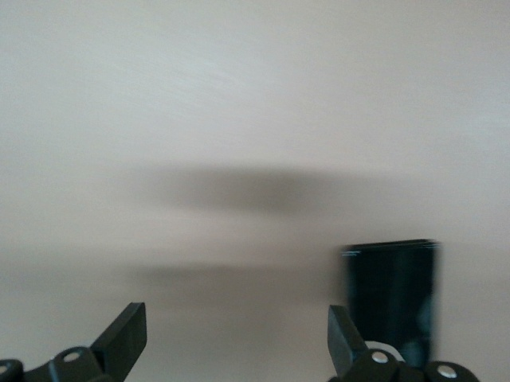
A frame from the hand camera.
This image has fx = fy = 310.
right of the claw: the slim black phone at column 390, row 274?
yes
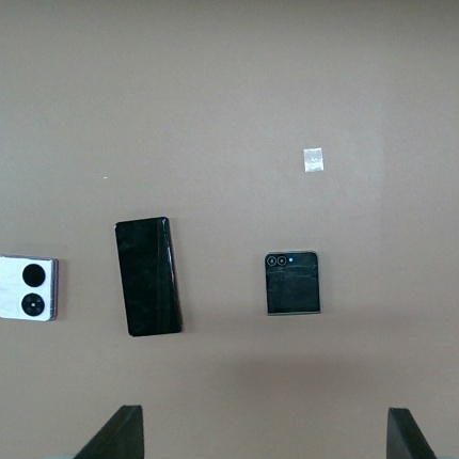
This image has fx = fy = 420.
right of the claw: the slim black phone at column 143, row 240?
no
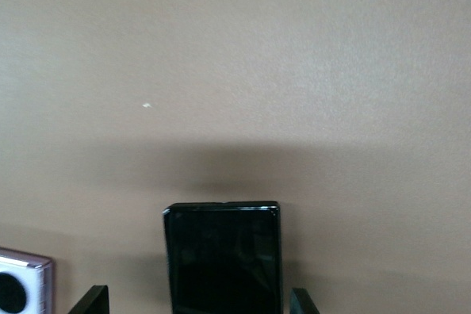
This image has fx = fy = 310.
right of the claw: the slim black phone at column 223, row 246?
yes
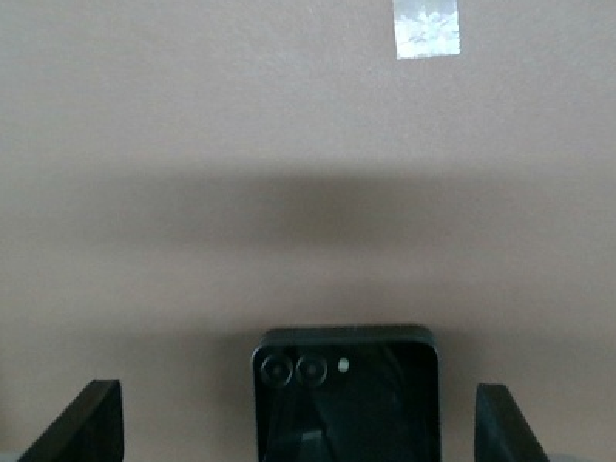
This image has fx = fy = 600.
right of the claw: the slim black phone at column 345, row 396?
yes
